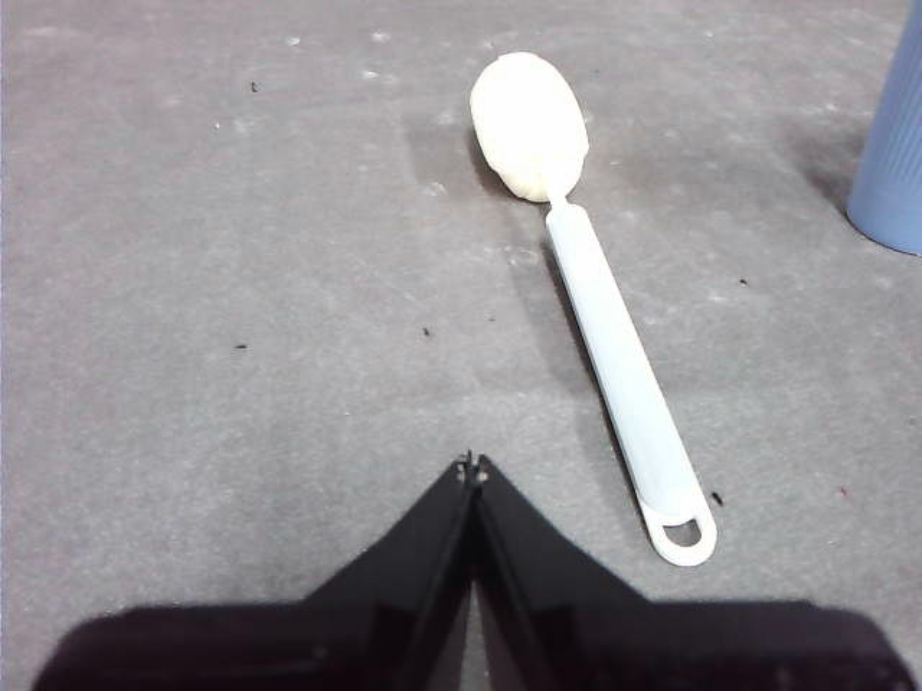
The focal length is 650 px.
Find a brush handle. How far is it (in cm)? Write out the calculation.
Pixel: (667, 488)
Opposite edges: (603, 393), (653, 375)
Span in the image = √((653 - 603)² + (393 - 375)²) = 53 px
Real span ≈ 1.8 cm
Distance from the camera = focal length × real span / span in the image = 650 × 1.8 / 53 = 22.1 cm
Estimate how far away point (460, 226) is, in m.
0.32
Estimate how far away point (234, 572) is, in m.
0.19
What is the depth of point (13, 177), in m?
0.34
